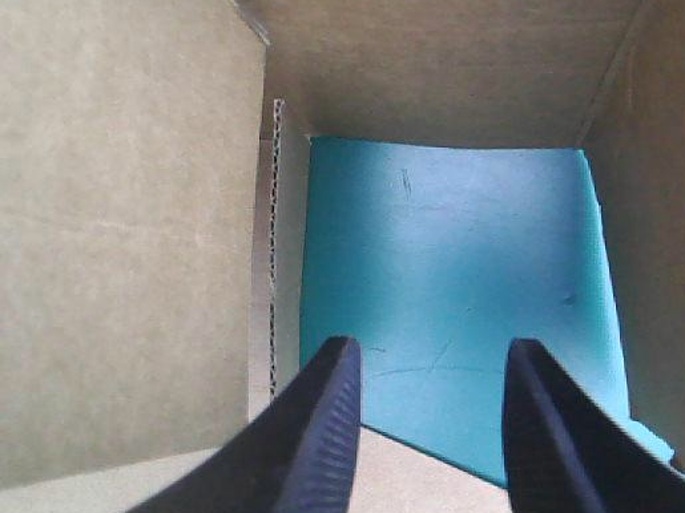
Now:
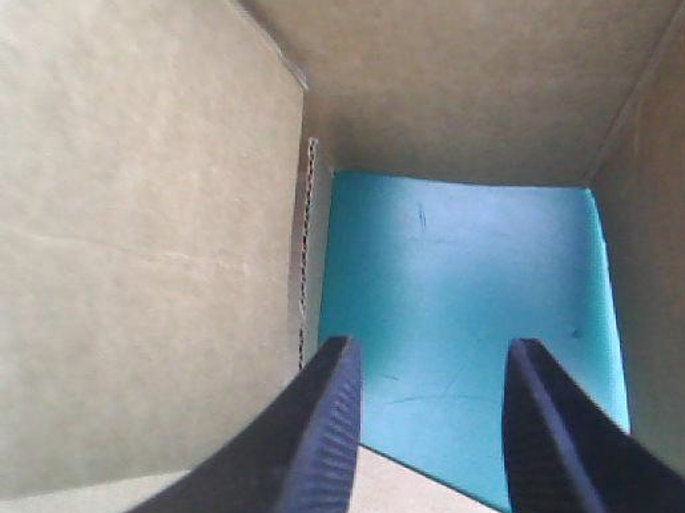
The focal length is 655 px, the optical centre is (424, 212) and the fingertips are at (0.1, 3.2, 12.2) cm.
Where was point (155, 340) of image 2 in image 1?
[82, 320]
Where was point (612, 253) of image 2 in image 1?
[607, 218]
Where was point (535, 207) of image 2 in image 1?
[525, 170]
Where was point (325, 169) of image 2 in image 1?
[298, 135]
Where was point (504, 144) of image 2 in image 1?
[488, 102]
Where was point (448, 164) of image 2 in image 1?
[430, 126]
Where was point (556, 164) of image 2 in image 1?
[545, 123]
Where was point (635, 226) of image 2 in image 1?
[631, 186]
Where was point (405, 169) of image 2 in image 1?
[384, 133]
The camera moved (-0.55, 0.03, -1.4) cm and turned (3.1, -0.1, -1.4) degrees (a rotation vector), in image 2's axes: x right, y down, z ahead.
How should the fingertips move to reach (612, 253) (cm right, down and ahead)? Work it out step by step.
In image 1: (607, 218)
Lens distortion: small
With the camera's turn undone = (607, 218) rotated by (-3.1, 0.1, 1.4) degrees = (608, 258)
Disparity in y = 258 - 253 = 5 px, too small to triangulate
Depth ≈ 25.2 cm
Right of the camera = (x - centre x) × depth / focal length = (612 - 424) × 25.2 / 655 = 7.2 cm
Down from the camera = (y - centre y) × depth / focal length = (253 - 212) × 25.2 / 655 = 1.6 cm
From the fingertips = (right, down, depth) - fingertips = (7.2, 1.6, 25.2) - (0.1, 3.2, 12.2) = (7.1, -1.6, 13.0) cm
Would closing now pinch that exact spot? no
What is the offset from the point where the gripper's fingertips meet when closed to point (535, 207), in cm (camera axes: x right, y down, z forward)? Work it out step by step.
In image 1: (525, 170)
Lens distortion: small
With the camera's turn undone = (525, 170) rotated by (-3.1, 0.1, 1.4) degrees = (527, 208)
Disparity in x = 527 - 535 = -8 px, too small to triangulate
Depth ≈ 26.4 cm
Right of the camera = (x - centre x) × depth / focal length = (535 - 424) × 26.4 / 655 = 4.5 cm
Down from the camera = (y - centre y) × depth / focal length = (207 - 212) × 26.4 / 655 = -0.2 cm
From the fingertips = (right, down, depth) - fingertips = (4.5, -0.2, 26.4) - (0.1, 3.2, 12.2) = (4.4, -3.4, 14.2) cm
Would closing now pinch that exact spot? no
